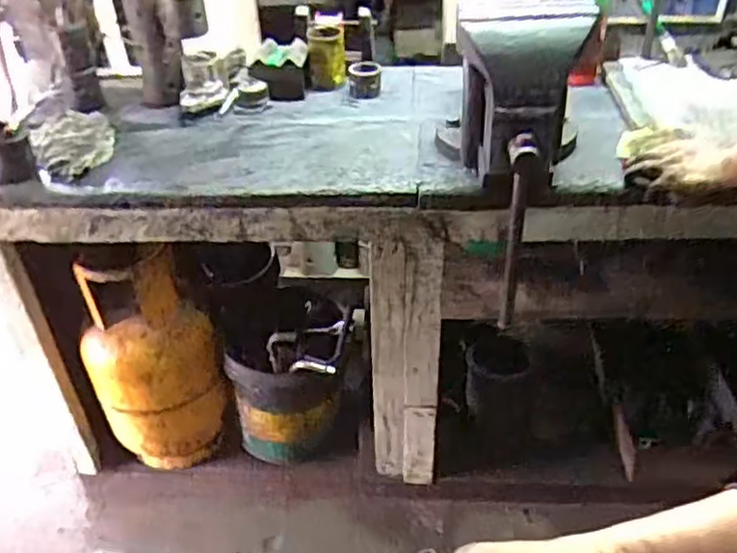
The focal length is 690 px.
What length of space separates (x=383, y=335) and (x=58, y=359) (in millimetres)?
715

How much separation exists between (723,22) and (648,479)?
3.239 ft

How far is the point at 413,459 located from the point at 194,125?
0.887 metres

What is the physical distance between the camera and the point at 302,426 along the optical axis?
1539 millimetres

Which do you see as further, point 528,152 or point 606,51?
point 606,51

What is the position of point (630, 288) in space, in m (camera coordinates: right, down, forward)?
(0.567, 0.032, 1.509)

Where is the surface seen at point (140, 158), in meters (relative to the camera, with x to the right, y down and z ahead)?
(-0.448, -0.226, 1.364)

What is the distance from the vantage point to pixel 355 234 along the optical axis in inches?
48.87

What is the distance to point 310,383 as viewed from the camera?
1457 mm

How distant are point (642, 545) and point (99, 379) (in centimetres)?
133.0

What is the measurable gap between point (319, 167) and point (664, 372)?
91.3 cm

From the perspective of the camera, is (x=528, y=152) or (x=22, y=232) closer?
(x=528, y=152)

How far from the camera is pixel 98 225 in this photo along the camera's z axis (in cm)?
127.1

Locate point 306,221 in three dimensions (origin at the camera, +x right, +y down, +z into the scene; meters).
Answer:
(-0.111, -0.094, 1.234)

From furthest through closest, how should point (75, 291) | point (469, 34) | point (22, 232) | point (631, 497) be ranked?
1. point (631, 497)
2. point (75, 291)
3. point (22, 232)
4. point (469, 34)

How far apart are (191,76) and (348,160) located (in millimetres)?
454

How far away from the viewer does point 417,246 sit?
1.258 m

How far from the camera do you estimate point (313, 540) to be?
1.630 meters

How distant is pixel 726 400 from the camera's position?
1.552 m

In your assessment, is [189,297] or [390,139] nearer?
[390,139]

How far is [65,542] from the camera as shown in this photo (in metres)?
1.553

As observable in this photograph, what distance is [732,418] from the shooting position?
5.109 feet

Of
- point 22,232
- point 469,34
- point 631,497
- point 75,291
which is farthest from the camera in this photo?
point 631,497
